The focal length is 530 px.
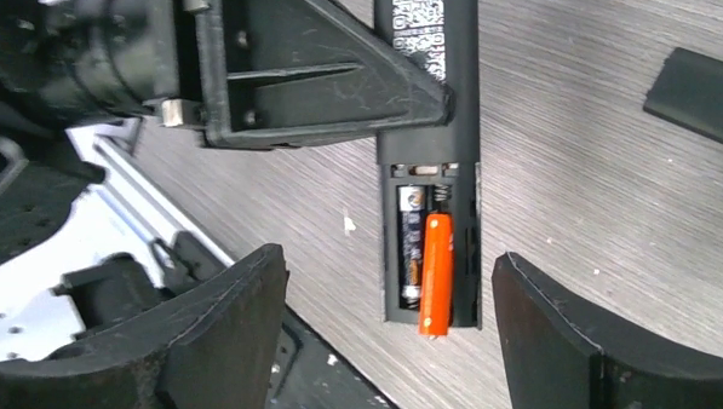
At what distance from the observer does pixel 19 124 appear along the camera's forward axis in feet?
0.795

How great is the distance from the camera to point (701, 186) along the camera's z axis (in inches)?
10.92

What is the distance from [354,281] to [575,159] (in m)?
0.201

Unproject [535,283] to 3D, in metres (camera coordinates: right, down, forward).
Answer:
(0.037, 0.017, 0.110)

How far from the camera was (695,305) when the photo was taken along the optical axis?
28.0 cm

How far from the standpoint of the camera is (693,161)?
280 millimetres

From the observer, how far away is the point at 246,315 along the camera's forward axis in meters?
0.114

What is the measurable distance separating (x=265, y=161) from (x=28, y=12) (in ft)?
0.934

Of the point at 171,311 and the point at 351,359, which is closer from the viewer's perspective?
the point at 171,311

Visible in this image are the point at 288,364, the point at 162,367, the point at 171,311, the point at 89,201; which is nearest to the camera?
the point at 162,367

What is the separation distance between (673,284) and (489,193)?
0.126 metres

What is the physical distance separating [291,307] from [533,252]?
9.29 inches

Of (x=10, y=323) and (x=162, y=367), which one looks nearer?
(x=162, y=367)

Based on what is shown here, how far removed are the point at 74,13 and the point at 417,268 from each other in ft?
0.580

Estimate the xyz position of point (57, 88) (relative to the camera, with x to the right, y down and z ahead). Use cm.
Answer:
(-13.1, -5.0, 23.4)

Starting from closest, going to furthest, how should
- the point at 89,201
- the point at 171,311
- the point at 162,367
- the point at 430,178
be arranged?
the point at 162,367
the point at 171,311
the point at 430,178
the point at 89,201

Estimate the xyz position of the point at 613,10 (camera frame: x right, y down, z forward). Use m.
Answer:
(0.153, -0.118, 0.305)

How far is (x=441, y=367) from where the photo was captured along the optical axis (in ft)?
1.252

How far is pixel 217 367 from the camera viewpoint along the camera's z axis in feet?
0.316

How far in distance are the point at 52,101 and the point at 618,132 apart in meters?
0.298

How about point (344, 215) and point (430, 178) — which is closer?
point (430, 178)

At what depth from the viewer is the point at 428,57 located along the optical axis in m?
0.183

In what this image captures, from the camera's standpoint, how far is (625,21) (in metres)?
0.301
